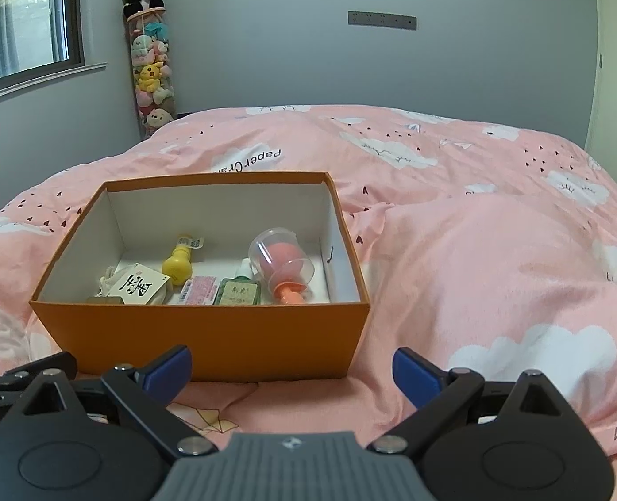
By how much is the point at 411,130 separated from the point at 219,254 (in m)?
0.781

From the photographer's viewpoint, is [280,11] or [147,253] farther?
[280,11]

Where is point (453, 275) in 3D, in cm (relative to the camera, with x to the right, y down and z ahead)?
(13.5, 2.2, 28.8)

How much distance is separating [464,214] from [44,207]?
75.1 centimetres

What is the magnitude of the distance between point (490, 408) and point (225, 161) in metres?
0.709

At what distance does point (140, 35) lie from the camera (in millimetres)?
1586

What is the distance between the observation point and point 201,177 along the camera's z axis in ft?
1.283

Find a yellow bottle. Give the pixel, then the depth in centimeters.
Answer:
[179, 263], 38.0 centimeters

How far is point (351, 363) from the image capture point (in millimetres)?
307

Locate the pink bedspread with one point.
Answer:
(498, 261)

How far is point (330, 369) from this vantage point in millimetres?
298

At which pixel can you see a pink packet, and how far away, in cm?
(199, 290), 37.0 cm

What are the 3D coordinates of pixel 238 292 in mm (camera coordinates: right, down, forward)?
(-77, 46, 359)

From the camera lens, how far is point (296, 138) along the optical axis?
0.683m

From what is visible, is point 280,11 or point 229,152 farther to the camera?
point 280,11

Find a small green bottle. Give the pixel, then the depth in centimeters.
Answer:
(239, 292), 35.9 centimeters

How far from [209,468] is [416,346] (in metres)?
0.261

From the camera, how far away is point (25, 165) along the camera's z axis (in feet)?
3.543

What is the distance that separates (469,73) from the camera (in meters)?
1.730

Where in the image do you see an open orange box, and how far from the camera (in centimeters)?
[210, 331], 24.9 centimeters

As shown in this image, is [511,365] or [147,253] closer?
[511,365]

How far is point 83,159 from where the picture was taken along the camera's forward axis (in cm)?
149.7
